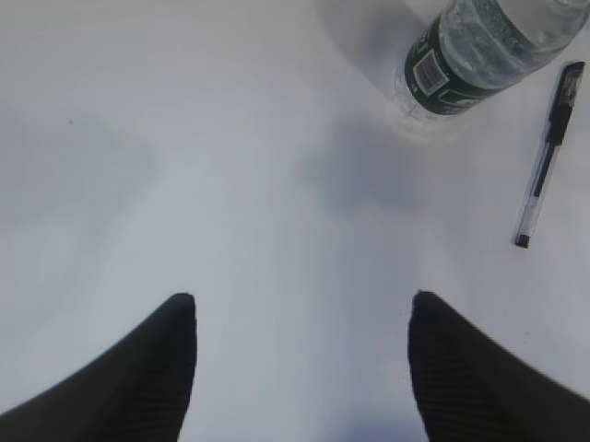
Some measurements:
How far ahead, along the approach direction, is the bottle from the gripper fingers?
5.5 in

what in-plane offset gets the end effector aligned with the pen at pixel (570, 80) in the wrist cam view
right: 8.0 in and up: 1.5 in

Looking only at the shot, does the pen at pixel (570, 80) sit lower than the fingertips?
no

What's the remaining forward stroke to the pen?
10.1 in

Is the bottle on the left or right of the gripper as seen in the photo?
right

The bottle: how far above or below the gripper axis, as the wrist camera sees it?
up: 2.6 in

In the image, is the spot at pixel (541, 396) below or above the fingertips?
below

